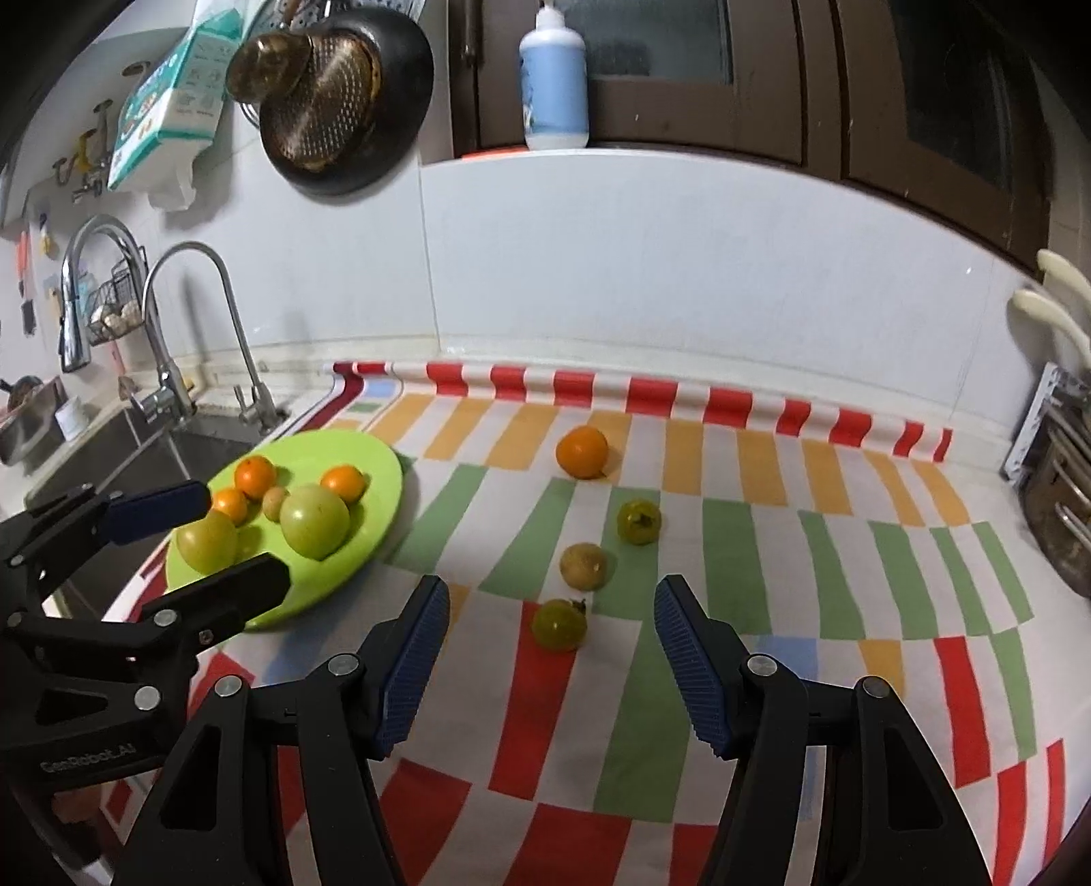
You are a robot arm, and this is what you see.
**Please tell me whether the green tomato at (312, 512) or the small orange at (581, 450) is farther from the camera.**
the small orange

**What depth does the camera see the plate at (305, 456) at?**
13 inches

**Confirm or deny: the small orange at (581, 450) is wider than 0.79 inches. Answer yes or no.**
yes

